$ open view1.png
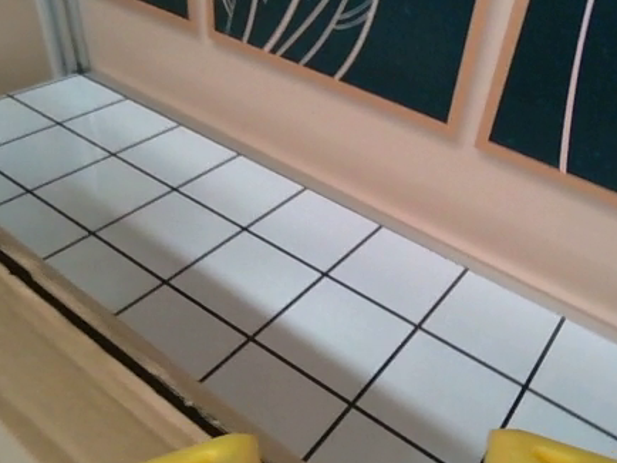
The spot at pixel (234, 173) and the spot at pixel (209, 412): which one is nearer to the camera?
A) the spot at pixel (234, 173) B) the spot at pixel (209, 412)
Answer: B
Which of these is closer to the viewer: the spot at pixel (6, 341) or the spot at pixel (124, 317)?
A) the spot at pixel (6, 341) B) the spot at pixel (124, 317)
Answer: A
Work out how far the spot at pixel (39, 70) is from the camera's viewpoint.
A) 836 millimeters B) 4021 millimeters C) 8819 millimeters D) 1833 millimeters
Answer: A
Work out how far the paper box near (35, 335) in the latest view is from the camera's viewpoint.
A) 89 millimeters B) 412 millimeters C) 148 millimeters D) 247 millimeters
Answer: D
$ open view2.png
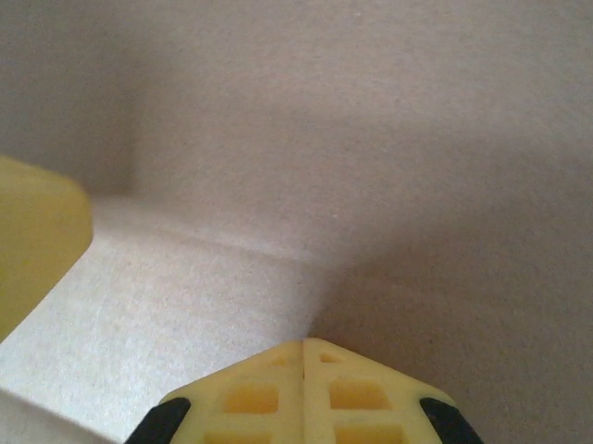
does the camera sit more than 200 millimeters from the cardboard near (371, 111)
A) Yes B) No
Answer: B
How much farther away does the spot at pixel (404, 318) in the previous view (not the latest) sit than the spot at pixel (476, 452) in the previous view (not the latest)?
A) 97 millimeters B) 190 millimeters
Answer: A
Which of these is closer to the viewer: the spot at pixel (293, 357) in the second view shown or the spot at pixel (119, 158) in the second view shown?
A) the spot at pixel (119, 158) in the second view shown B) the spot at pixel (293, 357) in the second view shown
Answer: B
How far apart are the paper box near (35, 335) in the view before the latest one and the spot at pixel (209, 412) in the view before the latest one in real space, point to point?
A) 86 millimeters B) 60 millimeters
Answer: A
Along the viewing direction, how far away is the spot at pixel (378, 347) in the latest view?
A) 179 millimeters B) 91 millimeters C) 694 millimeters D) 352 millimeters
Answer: B
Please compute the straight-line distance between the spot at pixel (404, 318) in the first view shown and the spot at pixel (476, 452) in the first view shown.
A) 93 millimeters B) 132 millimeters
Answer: B
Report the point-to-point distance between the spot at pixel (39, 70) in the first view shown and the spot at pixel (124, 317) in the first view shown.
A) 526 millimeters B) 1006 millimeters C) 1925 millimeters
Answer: A
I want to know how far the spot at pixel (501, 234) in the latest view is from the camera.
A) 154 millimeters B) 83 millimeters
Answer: B
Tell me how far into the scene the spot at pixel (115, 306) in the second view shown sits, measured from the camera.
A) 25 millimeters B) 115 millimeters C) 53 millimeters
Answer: B
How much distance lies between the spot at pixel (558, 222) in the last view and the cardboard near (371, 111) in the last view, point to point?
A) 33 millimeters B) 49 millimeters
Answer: B
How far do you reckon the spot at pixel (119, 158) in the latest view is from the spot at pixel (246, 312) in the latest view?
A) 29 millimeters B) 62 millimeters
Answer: B
